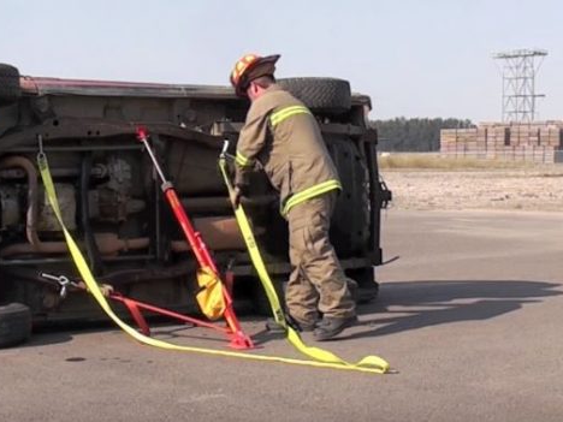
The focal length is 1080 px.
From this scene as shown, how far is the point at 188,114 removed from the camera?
26.9 feet

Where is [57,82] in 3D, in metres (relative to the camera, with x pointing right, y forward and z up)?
(-1.63, 7.78, 0.93)

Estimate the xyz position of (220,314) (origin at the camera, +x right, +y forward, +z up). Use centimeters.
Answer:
(-43, 758, -73)

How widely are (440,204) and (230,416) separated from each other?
23.6 meters

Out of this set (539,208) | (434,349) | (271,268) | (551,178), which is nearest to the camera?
(434,349)

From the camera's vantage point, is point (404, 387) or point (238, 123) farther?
point (238, 123)

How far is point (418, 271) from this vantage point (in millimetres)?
12269

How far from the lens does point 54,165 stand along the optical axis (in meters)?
7.59

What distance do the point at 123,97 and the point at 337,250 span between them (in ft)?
6.88

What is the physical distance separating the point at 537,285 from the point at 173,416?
6122 mm

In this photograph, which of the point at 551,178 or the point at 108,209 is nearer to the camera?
the point at 108,209

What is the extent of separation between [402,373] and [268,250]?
8.10ft

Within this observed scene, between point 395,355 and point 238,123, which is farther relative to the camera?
point 238,123

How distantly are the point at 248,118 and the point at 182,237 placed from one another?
3.90 feet

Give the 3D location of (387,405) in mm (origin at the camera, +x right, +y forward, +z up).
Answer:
(526, 5353, -964)

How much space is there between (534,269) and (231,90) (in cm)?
526

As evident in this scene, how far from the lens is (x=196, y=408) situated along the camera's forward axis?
5326mm

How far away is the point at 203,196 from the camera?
26.9 ft

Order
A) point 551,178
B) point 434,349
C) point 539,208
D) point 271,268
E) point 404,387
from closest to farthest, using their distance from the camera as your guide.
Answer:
1. point 404,387
2. point 434,349
3. point 271,268
4. point 539,208
5. point 551,178

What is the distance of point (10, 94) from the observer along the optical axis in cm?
706

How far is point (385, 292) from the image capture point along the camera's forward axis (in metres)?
10.1

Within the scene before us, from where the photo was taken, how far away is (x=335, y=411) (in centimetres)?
523

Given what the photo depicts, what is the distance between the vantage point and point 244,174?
297 inches
